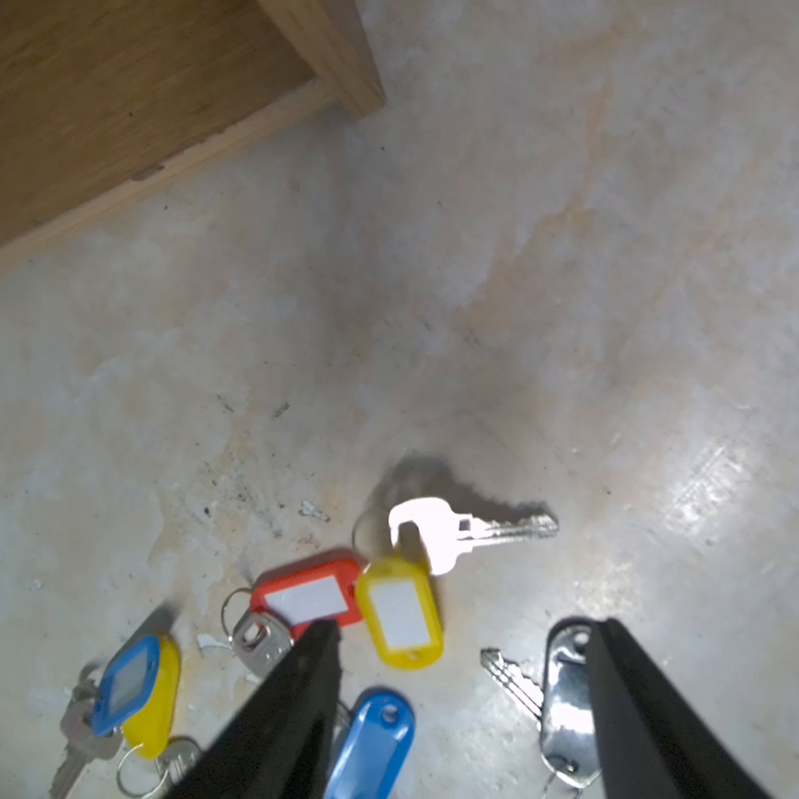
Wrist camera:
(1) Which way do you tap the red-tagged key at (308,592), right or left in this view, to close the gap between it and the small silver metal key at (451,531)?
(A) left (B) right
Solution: B
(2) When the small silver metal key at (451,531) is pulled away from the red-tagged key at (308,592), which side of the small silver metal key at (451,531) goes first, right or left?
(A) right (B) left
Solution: A
